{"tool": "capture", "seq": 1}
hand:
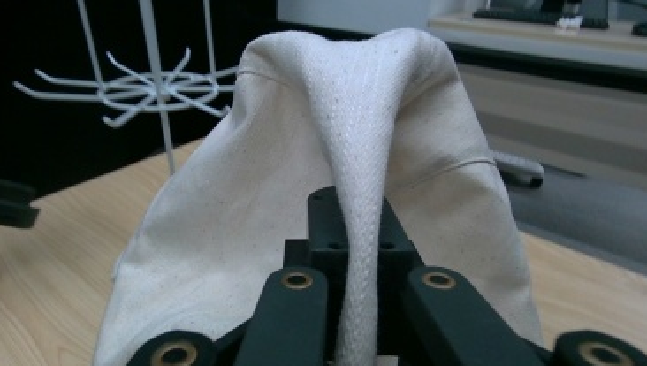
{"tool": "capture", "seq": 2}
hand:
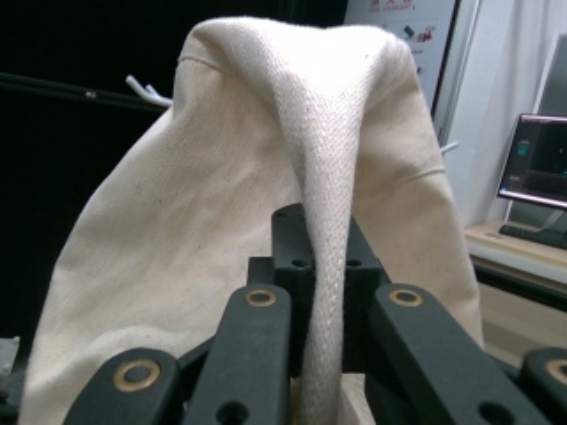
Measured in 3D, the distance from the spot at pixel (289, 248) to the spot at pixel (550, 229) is 1936 millimetres.
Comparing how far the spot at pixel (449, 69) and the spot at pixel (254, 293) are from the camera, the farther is the spot at pixel (449, 69).
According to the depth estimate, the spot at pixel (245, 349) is 58 millimetres from the camera.
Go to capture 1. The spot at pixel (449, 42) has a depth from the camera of 1367 millimetres.
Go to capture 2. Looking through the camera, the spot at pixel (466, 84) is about 1360 millimetres away.
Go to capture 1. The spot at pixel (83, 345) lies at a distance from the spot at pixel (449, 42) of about 1378 millimetres.
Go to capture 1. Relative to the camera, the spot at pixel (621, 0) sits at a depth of 1505 millimetres.
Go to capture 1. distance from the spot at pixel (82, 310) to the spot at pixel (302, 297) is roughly 403 millimetres
